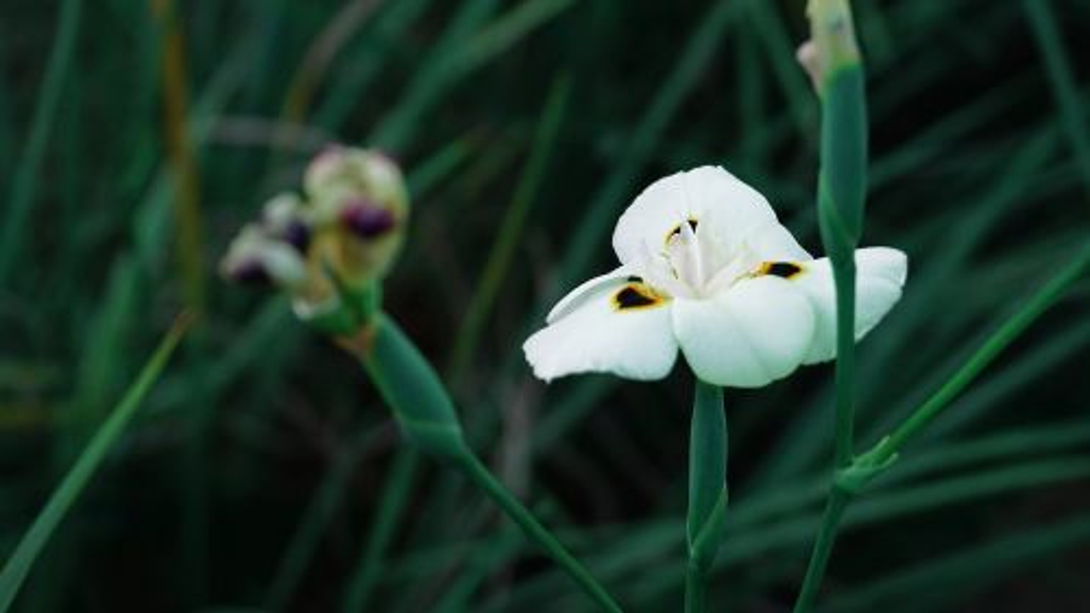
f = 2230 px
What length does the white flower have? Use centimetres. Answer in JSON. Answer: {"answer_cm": 6.4}
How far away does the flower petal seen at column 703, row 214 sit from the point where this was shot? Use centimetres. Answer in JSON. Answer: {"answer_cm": 39.8}
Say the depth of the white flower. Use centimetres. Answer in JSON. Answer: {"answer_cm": 38.5}
